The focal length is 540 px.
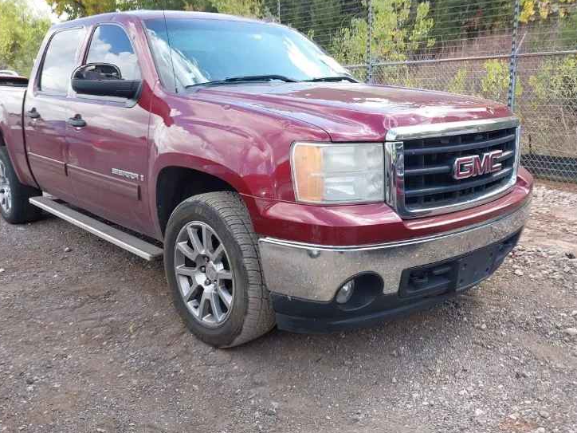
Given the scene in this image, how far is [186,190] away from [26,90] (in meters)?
2.53

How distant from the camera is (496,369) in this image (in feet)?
9.23

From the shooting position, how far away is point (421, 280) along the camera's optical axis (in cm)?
258

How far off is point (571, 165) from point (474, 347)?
468 cm

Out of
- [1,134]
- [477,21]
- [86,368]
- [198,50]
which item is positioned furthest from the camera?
[477,21]

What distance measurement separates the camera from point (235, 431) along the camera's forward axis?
2371 mm

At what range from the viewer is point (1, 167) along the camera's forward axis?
5.53m

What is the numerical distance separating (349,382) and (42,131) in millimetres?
3219

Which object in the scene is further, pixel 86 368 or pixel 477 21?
pixel 477 21

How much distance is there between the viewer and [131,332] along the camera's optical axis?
3.25 meters

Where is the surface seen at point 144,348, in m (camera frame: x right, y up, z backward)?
(-0.82, -0.74, -3.05)

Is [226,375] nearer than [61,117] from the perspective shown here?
Yes

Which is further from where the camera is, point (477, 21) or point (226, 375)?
point (477, 21)

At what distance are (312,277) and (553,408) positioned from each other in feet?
4.13

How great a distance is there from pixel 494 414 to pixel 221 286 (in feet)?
4.70

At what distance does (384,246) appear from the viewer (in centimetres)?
235

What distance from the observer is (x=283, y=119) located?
2469mm

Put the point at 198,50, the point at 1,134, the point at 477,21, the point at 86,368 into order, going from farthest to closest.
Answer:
the point at 477,21
the point at 1,134
the point at 198,50
the point at 86,368

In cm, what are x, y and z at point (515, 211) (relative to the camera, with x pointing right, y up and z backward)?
(124, 3, -298)

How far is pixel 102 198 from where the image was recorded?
3.79 meters

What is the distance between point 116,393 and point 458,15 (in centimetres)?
1413

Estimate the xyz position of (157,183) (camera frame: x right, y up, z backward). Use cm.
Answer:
(-77, 20, -314)

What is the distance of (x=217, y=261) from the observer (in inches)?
112
